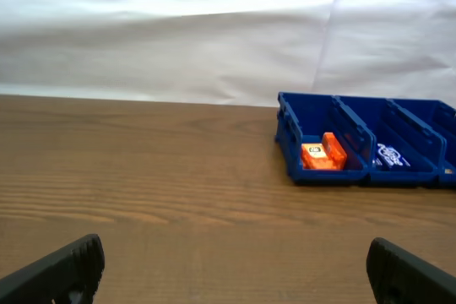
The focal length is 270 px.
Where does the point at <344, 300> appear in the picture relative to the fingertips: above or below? below
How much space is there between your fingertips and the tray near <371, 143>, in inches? 12.6
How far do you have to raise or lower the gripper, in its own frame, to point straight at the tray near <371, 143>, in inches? 2.9 down
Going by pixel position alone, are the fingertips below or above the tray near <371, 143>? below
